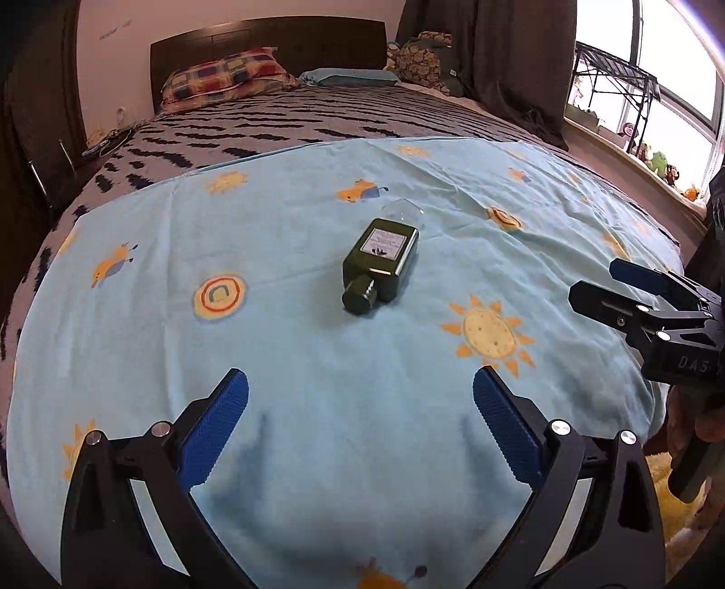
In this photo, of the striped bedspread located at 317,118 and pixel 139,387, the one closer to the camera is pixel 139,387.
As far as I can tell, pixel 348,246 is 22.4 centimetres from the camera.
The camera depth at pixel 252,219 is 24.9 centimetres.
